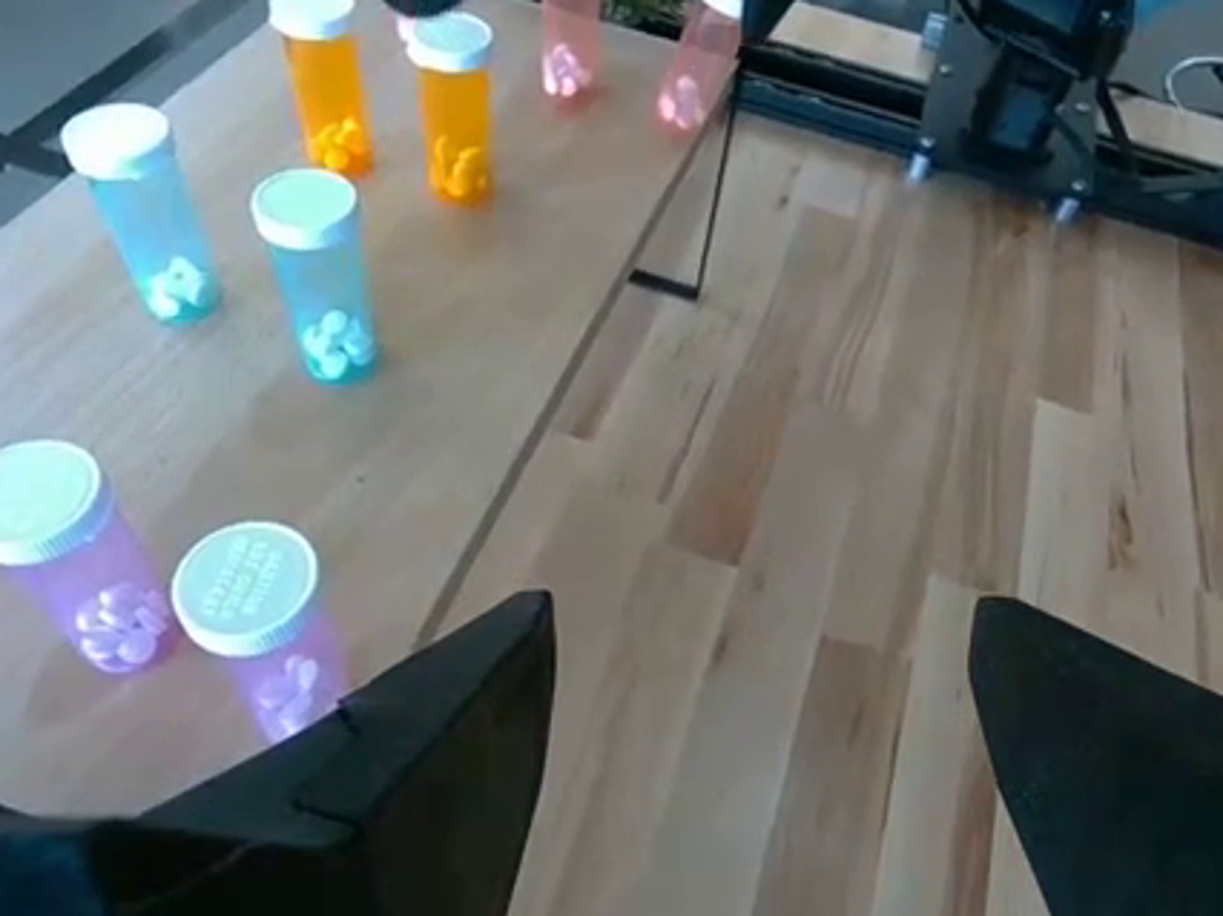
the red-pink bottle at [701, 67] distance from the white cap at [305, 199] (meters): 0.20
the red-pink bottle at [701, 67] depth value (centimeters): 38
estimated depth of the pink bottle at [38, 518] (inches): 7
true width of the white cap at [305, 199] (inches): 1
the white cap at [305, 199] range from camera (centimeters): 25
